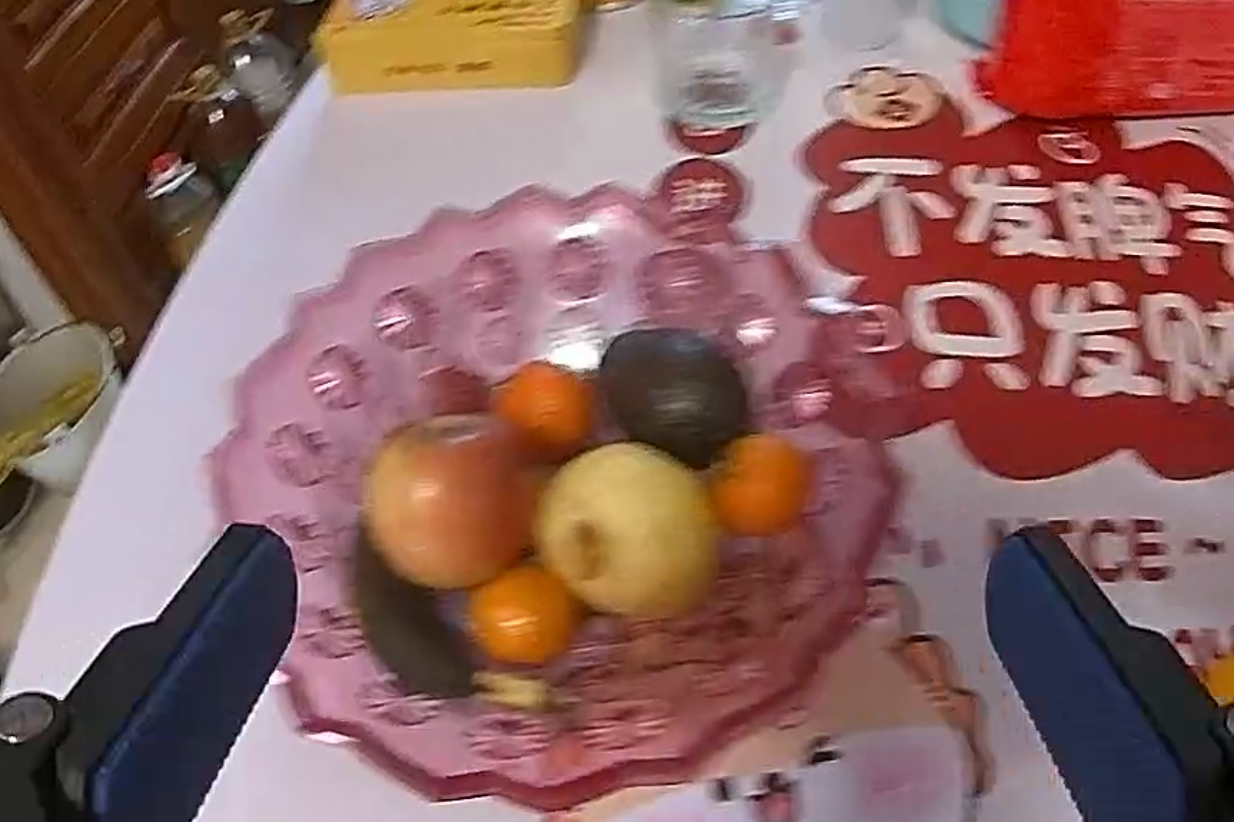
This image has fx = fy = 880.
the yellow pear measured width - 70 mm.
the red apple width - 63 mm.
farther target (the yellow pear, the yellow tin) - The yellow tin.
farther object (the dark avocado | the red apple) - The dark avocado.
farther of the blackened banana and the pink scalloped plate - The pink scalloped plate.
